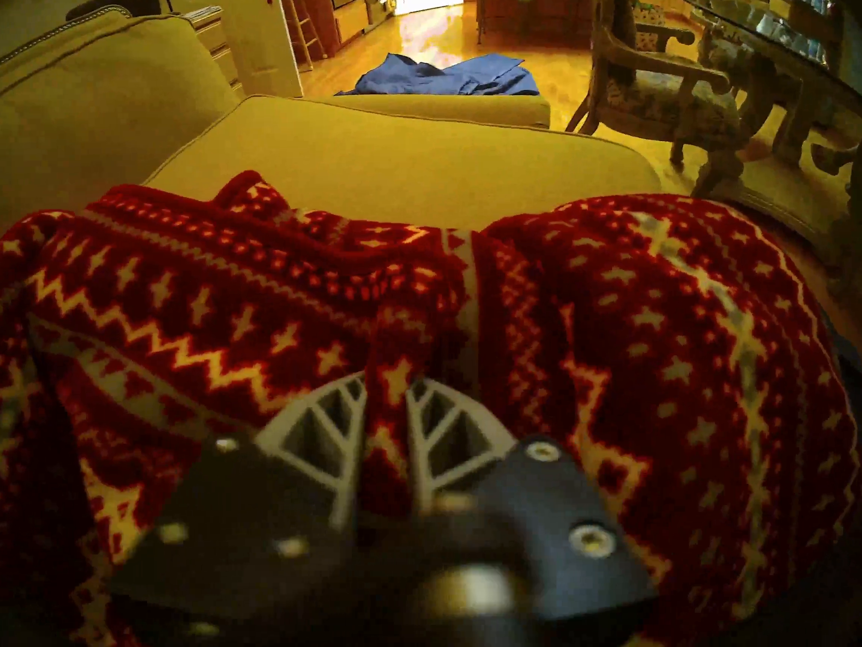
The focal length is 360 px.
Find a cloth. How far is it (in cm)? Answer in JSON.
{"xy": [490, 74], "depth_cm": 238.2}
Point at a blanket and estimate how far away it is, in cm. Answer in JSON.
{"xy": [646, 331], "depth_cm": 9.9}
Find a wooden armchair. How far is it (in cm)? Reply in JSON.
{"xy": [657, 97], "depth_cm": 102.5}
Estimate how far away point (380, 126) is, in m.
0.531
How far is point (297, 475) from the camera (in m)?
0.070
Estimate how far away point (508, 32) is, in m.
3.120
